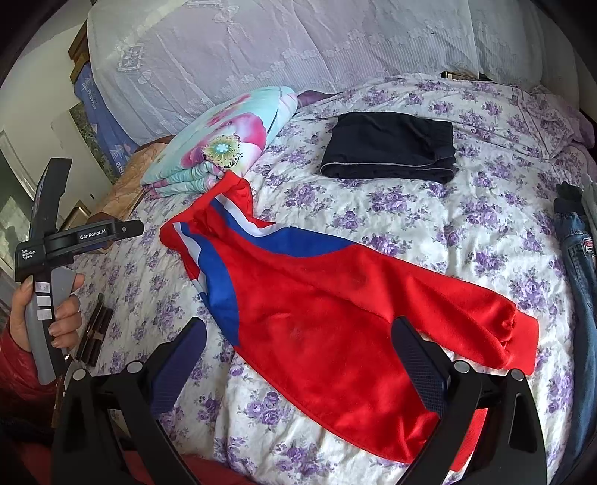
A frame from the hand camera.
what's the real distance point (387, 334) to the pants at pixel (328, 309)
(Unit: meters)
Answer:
0.077 m
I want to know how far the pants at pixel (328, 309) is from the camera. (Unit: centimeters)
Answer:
27.0 cm
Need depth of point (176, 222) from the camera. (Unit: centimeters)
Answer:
42.6 cm
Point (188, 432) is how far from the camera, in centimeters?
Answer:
20.8 cm
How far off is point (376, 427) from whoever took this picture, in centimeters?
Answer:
17.1 cm
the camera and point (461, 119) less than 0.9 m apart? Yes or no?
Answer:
yes
